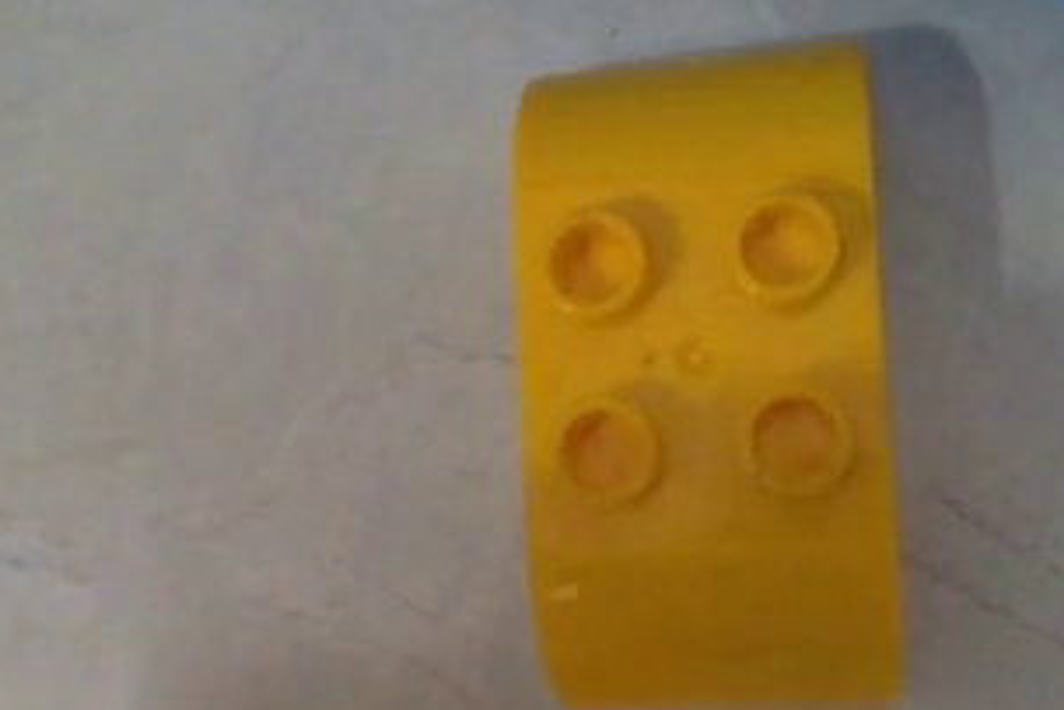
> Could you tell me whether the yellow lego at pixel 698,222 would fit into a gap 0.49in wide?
no
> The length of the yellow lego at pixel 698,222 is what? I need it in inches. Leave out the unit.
2.3
